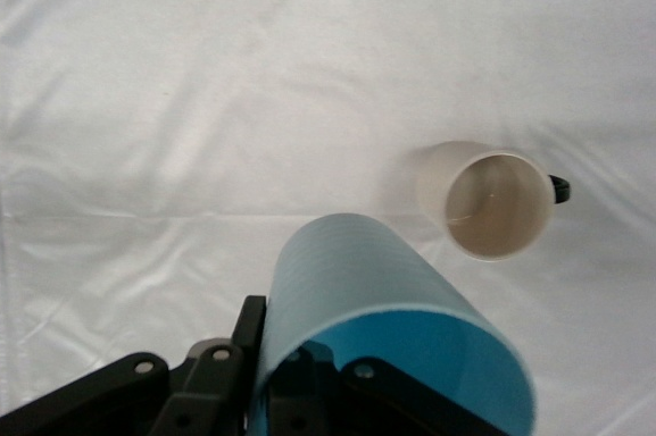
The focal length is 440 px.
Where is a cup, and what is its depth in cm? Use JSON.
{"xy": [383, 334], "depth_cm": 18.0}
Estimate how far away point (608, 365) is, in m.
0.477
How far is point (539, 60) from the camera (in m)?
0.416
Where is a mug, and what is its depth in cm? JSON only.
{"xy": [489, 200], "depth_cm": 42.2}
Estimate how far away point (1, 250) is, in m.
0.434
